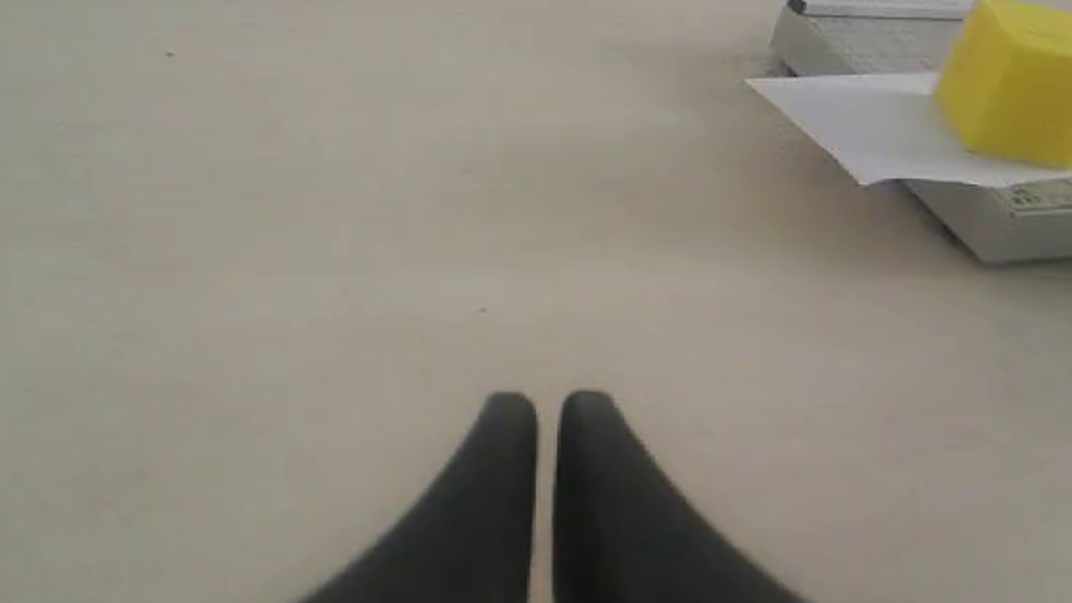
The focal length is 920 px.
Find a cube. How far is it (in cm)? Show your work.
Location: (1030, 85)
Opposite edges: (1001, 156), (1060, 10)
Span in pixels = √((1060 - 1001)² + (156 - 10)²) = 157 px
True span ≈ 8.4 cm
Distance = focal length · true span / span in pixels = 920 · 8.4 / 157 = 49.2 cm
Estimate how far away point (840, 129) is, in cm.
47.6
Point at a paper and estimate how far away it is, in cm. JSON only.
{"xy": [880, 123], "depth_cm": 49.0}
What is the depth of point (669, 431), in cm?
34.6
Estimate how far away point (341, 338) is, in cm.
35.2
